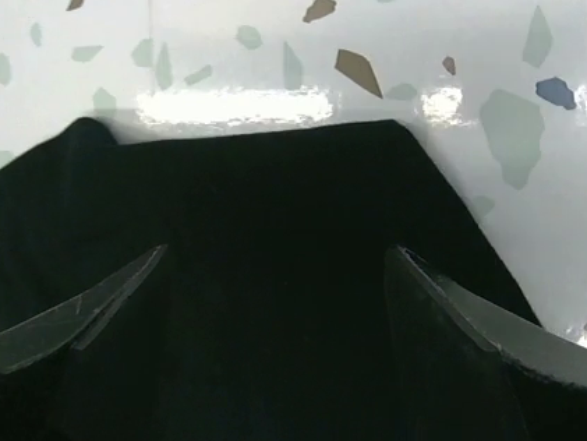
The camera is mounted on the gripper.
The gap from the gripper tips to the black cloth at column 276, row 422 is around 2.7 inches.
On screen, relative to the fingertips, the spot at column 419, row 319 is lower.
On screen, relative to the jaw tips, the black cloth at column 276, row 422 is lower.
